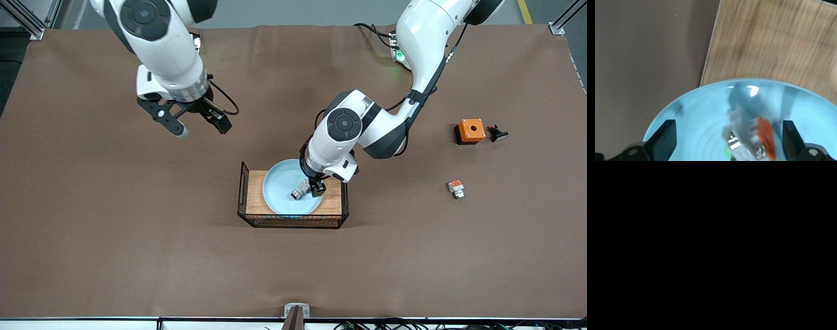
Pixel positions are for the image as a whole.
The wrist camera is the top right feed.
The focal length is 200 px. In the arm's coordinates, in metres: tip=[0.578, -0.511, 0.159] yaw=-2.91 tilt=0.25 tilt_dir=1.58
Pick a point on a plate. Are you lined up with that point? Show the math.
Plate: at (694, 112)
Where the gripper would land: (729, 133)
Offset right in the picture ≈ -0.028 m
Offset up in the picture ≈ 0.019 m
Picture right, in the arm's axes = (cos(yaw), sin(yaw)) = (cos(-2.91), sin(-2.91)) = (-0.973, -0.230)
Picture up, in the arm's axes = (-sin(yaw), cos(yaw)) = (0.230, -0.973)
Move = offset right * picture right + offset up * picture up = -0.028 * (-0.973, -0.230) + 0.019 * (0.230, -0.973) = (0.032, -0.012) m
New position = tip + move = (0.578, -0.511) + (0.032, -0.012) = (0.610, -0.523) m
Distance to move = sqrt(0.032^2 + (-0.012)^2) = 0.034 m
Lined up (within 0.02 m)? 0.034 >= 0.02, so no
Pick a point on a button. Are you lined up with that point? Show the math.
Button: at (747, 146)
Where the gripper would land: (729, 133)
Offset right in the picture ≈ 0.016 m
Offset up in the picture ≈ 0.006 m, ignoring height (the point only appears below the landing spot because of the viewpoint)
Picture right, in the arm's axes = (cos(yaw), sin(yaw)) = (cos(-2.91), sin(-2.91)) = (-0.973, -0.230)
Picture up, in the arm's axes = (-sin(yaw), cos(yaw)) = (0.230, -0.973)
Move = offset right * picture right + offset up * picture up = 0.016 * (-0.973, -0.230) + 0.006 * (0.230, -0.973) = (-0.014, -0.010) m
New position = tip + move = (0.578, -0.511) + (-0.014, -0.010) = (0.564, -0.521) m
Distance to move = sqrt((-0.014)^2 + (-0.010)^2) = 0.017 m
Lined up (within 0.02 m)? 0.017 < 0.02, so yes
